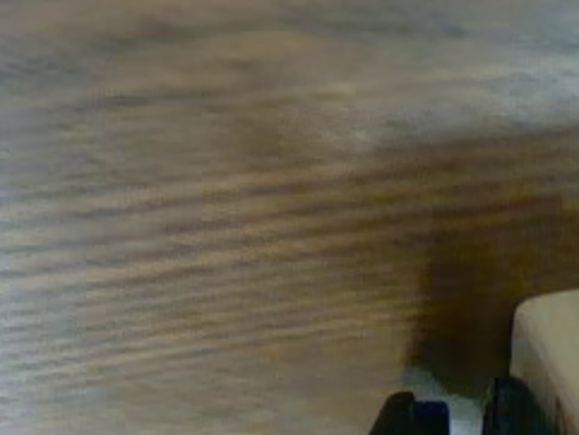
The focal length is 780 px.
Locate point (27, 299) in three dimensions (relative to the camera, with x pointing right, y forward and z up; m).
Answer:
(-0.026, 0.087, -0.008)

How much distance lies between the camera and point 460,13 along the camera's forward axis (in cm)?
7.4

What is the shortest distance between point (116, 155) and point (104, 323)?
0.02 meters

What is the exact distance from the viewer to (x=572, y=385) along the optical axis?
7.9 centimetres

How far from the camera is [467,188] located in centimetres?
8.4

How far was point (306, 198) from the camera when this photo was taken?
8.3cm

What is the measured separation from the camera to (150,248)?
0.278 feet

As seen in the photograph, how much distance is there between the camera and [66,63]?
0.244ft

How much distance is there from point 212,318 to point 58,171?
0.075ft

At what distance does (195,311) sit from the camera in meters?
0.09

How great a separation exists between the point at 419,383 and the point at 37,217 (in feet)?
0.16

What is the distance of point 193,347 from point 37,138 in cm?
2.9

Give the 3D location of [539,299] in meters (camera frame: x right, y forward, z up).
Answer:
(0.029, 0.090, -0.010)

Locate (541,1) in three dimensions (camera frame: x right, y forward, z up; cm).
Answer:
(2.5, 7.3, 2.1)

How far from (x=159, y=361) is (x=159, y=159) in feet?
0.08

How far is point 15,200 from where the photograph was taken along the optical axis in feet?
0.27

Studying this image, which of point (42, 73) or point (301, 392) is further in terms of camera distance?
point (301, 392)

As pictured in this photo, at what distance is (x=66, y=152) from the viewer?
79mm

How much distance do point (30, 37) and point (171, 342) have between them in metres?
0.04
